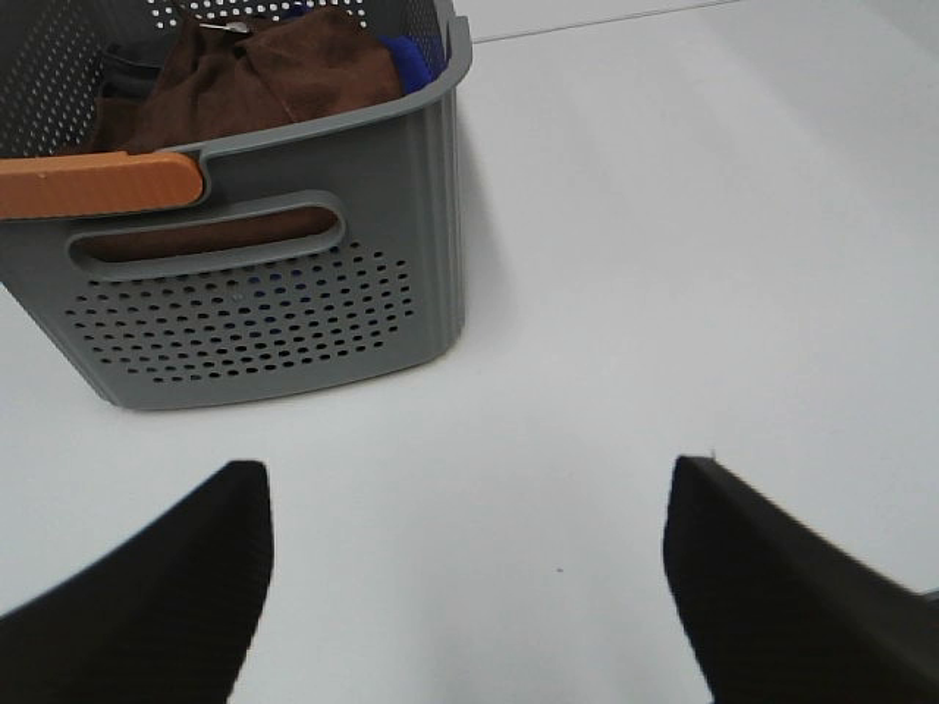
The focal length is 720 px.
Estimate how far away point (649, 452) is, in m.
0.406
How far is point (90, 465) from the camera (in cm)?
41.8
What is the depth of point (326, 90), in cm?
45.2
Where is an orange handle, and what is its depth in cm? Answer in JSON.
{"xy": [97, 185], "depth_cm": 28.6}
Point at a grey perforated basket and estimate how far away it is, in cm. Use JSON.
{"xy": [251, 324], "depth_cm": 37.8}
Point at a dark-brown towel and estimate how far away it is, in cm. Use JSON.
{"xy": [251, 75], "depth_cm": 45.9}
